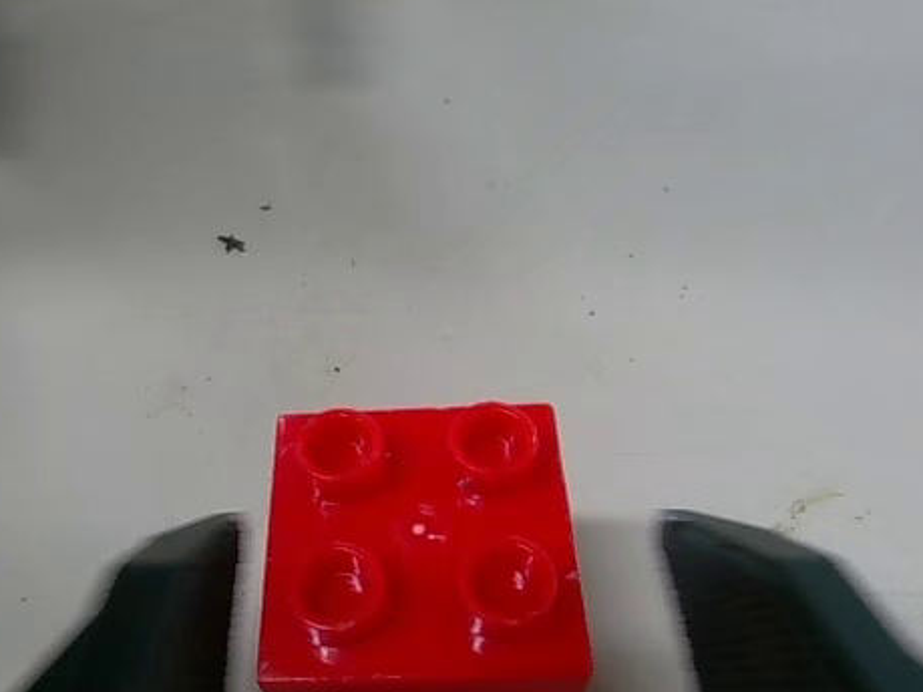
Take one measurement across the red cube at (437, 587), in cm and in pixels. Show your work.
True span ~ 3.4 cm
Endpoints: (264, 591), (580, 584)
Apparent span = sqrt((580 - 264)**2 + (591 - 584)**2) = 316 px
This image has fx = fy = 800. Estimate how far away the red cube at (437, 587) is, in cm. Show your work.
Depth = focal length * true span / apparent span = 800 * 3.4 / 316 = 8.6 cm
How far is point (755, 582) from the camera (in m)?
0.082
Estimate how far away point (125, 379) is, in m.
0.140
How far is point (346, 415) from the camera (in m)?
0.094
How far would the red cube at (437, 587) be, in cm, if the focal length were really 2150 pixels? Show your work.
Depth = focal length * true span / apparent span = 2150 * 3.4 / 316 = 23.1 cm
